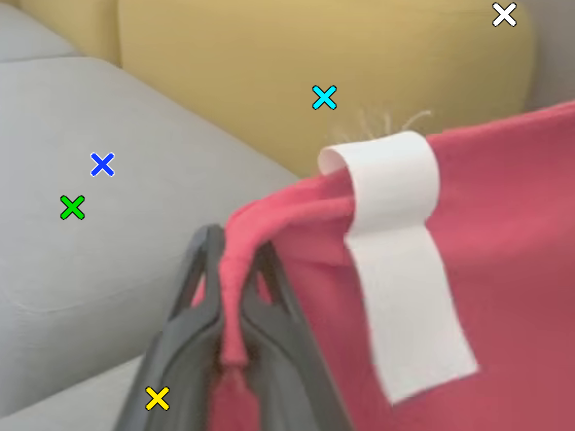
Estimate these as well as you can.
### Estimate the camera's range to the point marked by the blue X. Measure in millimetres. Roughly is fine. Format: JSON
{"estimate_mm": 849}

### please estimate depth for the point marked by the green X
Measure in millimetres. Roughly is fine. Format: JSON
{"estimate_mm": 727}

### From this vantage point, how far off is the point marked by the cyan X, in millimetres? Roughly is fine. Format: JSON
{"estimate_mm": 900}

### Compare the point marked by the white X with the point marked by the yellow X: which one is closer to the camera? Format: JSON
{"estimate": "point marked by the yellow X"}

